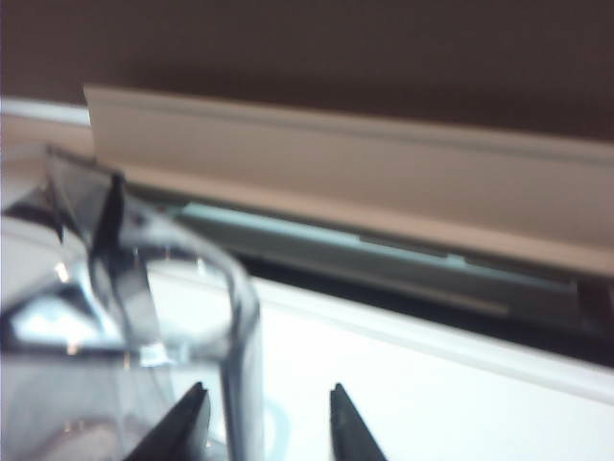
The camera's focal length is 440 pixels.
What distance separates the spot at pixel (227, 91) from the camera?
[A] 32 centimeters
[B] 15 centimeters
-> A
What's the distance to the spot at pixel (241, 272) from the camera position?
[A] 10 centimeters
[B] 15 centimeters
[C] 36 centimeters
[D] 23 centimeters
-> D
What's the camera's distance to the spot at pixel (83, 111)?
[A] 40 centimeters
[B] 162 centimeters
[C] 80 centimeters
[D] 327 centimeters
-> A
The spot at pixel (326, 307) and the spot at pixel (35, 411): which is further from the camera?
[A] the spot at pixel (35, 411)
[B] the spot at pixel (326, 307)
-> B
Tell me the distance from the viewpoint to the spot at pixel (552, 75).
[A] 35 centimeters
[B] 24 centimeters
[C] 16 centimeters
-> B
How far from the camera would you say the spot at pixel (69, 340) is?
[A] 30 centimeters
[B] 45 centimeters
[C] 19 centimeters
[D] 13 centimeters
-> C
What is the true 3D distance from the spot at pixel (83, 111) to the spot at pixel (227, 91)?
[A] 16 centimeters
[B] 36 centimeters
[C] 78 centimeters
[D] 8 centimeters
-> A
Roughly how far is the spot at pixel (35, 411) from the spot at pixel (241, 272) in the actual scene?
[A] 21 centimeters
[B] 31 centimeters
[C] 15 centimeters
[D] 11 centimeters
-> D
